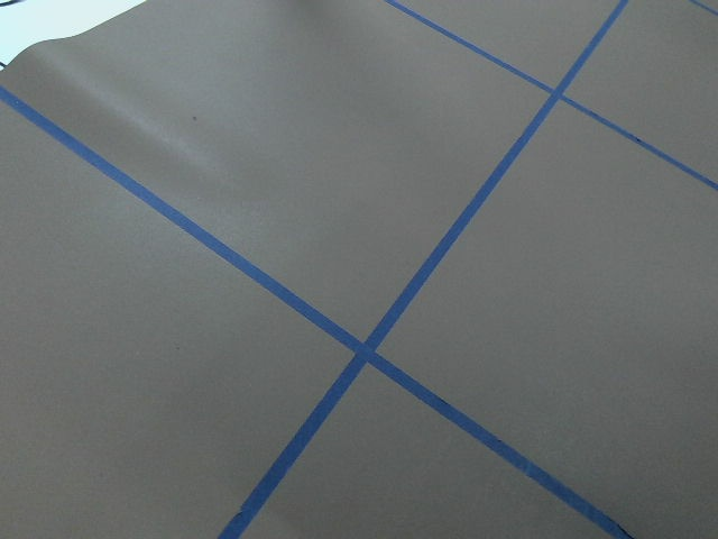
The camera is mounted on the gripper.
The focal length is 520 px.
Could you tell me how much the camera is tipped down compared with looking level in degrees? 56
